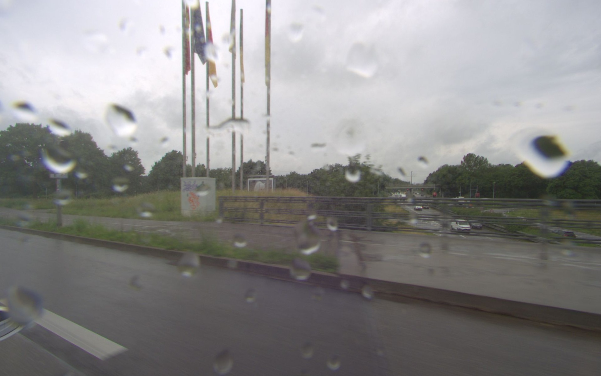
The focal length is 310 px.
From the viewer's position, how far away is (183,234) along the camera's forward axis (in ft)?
26.5

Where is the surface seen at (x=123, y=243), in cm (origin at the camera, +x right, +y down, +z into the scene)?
(-514, 139, 891)

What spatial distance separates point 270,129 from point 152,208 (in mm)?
12986

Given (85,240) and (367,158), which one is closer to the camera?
(85,240)

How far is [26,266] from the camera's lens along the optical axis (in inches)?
248

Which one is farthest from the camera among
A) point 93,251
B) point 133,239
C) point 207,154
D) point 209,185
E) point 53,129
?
point 53,129

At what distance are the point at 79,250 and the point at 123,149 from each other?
71.9 meters

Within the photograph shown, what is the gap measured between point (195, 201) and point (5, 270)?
10344 mm

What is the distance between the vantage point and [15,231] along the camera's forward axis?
12.0 m

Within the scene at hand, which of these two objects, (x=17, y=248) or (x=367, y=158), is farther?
(x=367, y=158)

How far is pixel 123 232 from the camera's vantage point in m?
9.48

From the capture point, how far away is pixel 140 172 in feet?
234

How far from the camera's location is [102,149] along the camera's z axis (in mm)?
61950

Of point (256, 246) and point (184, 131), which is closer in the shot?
point (256, 246)

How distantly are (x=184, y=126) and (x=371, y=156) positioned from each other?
21.1 metres

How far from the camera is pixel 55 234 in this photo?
39.6 feet

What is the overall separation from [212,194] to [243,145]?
707 inches

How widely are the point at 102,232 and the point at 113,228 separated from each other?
0.40m

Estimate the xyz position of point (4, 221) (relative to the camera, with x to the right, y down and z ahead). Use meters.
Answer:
(-14.14, 1.28, 14.66)

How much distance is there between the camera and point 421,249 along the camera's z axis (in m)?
6.95

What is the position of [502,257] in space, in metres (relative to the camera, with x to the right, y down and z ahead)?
(4.09, 1.24, 6.22)

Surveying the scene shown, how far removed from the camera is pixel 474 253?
21.5 feet

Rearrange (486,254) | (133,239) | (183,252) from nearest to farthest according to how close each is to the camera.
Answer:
(486,254)
(183,252)
(133,239)
